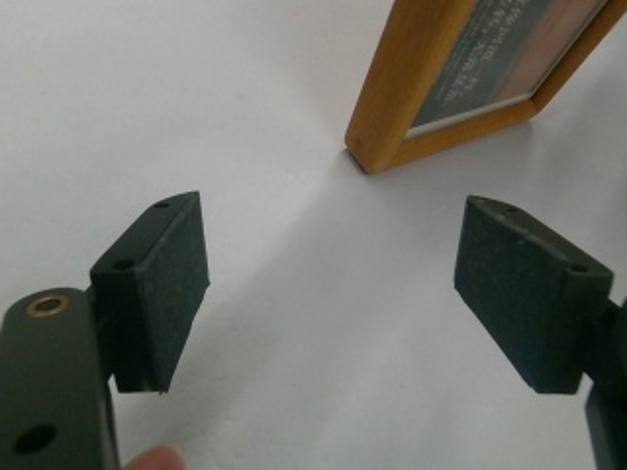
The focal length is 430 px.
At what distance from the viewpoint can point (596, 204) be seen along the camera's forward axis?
0.690 feet

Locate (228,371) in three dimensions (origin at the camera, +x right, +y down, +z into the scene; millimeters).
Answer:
(-25, 40, 125)

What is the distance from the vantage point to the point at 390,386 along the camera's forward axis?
0.447ft

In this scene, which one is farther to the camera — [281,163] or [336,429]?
[281,163]

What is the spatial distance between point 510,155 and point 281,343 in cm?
15.4

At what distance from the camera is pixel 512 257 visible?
0.244 ft

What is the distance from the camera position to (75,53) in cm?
17.7

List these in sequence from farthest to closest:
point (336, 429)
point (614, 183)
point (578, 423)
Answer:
point (614, 183) > point (578, 423) > point (336, 429)

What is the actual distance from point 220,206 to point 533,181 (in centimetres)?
15.1

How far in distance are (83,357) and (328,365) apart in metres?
0.090

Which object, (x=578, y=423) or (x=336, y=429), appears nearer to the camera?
(x=336, y=429)

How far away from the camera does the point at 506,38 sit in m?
0.161

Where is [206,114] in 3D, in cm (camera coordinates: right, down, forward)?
(-4.5, -5.1, 17.8)

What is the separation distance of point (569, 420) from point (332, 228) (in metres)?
0.106

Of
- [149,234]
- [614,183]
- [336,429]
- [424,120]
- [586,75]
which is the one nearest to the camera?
[149,234]

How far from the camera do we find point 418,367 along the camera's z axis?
0.142 m

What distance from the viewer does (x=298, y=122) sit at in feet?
0.622

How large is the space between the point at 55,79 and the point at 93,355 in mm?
156

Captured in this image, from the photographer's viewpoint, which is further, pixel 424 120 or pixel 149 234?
pixel 424 120

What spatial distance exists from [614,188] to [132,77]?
240 millimetres

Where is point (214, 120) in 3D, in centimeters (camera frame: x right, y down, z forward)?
(-4.2, -4.8, 17.8)

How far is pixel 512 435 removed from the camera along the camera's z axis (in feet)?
0.454

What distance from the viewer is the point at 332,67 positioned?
0.216 metres
